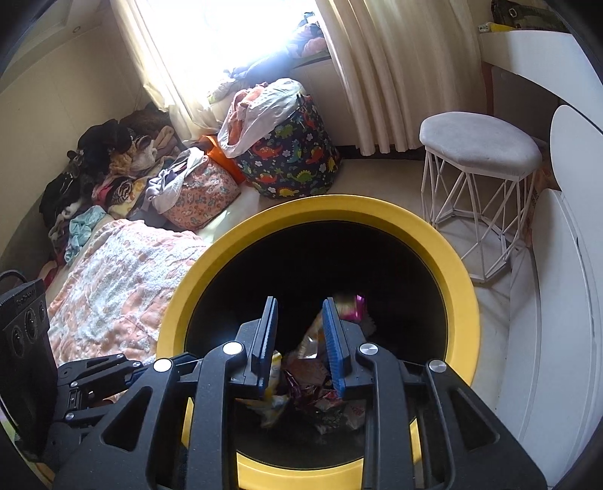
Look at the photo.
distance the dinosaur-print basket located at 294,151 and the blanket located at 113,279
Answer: 89.4 cm
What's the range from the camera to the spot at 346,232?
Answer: 23.7 cm
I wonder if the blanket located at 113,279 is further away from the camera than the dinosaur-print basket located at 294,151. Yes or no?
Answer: no
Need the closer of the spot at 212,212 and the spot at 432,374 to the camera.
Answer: the spot at 432,374
